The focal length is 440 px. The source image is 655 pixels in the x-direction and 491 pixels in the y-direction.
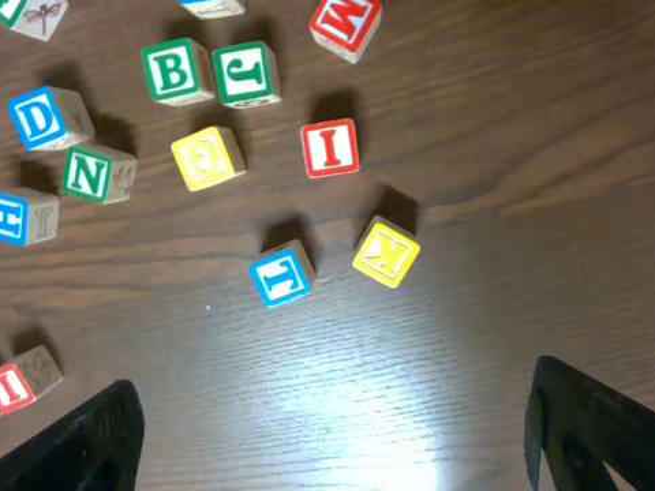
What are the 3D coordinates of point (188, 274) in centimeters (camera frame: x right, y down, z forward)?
(-9.6, 2.0, 30.6)

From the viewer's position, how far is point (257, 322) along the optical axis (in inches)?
12.18

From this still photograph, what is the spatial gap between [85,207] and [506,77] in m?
0.287

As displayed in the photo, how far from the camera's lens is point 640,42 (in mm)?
255

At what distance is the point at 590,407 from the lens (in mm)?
75

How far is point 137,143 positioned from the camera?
0.290 meters

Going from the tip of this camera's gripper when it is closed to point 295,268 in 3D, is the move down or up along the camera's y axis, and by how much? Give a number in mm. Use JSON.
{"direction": "up", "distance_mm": 21}

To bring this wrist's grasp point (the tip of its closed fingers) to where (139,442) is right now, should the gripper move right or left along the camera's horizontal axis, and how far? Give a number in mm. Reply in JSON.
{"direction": "left", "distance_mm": 40}

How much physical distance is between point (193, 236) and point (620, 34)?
0.947 ft

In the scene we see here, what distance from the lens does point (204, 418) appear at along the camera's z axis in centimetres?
32.9

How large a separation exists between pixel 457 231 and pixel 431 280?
0.119 ft

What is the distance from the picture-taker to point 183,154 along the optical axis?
25.9 centimetres

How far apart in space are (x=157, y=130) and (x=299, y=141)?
0.094 metres

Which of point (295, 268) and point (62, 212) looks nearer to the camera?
point (295, 268)

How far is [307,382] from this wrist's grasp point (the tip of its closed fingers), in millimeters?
230

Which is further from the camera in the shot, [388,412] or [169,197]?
[388,412]

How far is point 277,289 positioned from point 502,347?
15.7 cm

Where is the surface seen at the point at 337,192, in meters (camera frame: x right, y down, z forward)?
(0.007, -0.034, 0.286)

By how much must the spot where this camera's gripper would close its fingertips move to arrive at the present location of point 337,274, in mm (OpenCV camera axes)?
(8, -15, 203)

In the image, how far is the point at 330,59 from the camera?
270mm

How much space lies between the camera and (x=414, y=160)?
10.96 inches

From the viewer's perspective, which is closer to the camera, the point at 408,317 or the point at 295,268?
the point at 295,268

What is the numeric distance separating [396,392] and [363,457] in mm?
59

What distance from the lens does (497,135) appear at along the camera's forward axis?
271 mm

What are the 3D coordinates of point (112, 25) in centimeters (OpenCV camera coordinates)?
(-13.6, -13.9, 27.5)
